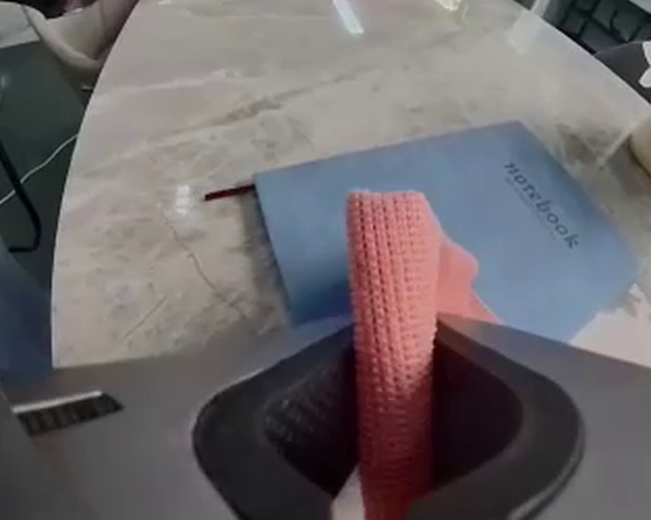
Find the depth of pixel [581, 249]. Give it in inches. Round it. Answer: about 6 inches
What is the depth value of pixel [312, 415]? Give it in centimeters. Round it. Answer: about 8 centimeters
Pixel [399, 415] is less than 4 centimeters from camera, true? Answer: no
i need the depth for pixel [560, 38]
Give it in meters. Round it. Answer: about 0.34 meters
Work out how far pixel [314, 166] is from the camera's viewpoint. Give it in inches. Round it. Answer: about 7 inches
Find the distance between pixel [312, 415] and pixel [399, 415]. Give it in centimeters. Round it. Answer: about 2 centimeters
